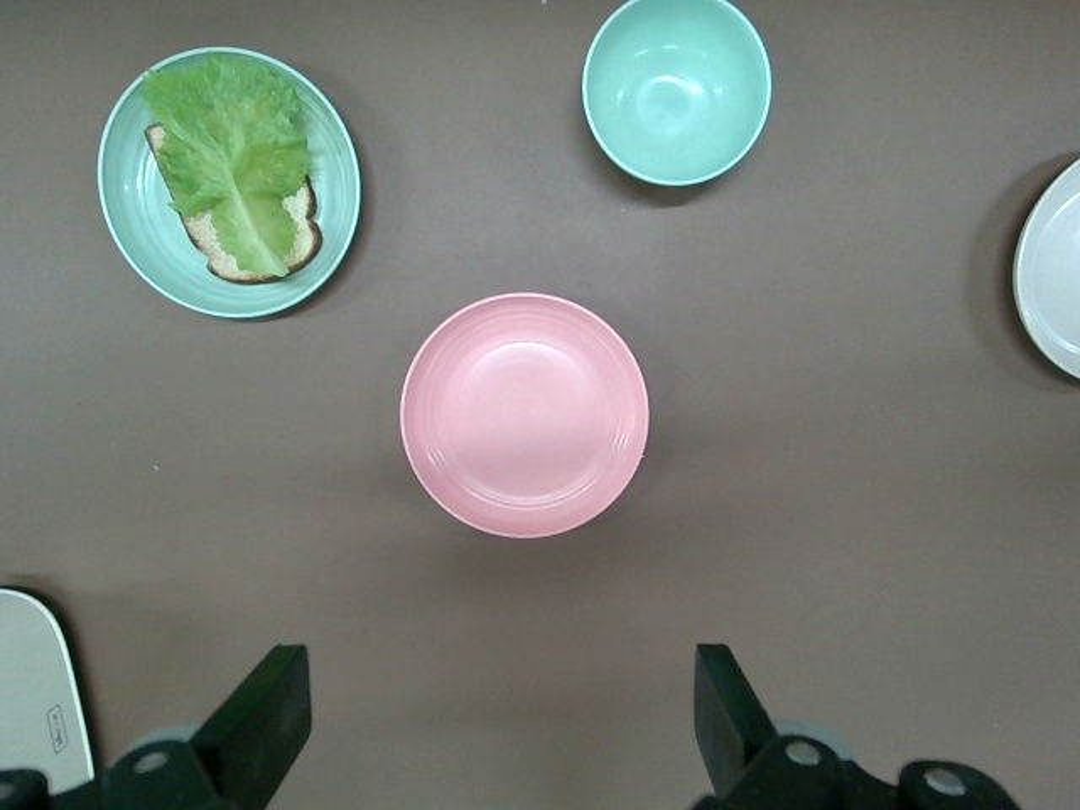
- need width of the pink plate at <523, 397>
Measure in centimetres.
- approx. 19.7 centimetres
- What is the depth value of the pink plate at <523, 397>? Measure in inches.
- approx. 21.3 inches
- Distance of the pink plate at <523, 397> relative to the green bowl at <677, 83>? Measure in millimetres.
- approx. 272 millimetres
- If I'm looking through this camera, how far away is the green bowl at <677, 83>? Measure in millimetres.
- approx. 499 millimetres
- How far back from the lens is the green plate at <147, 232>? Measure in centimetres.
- approx. 51.4 centimetres
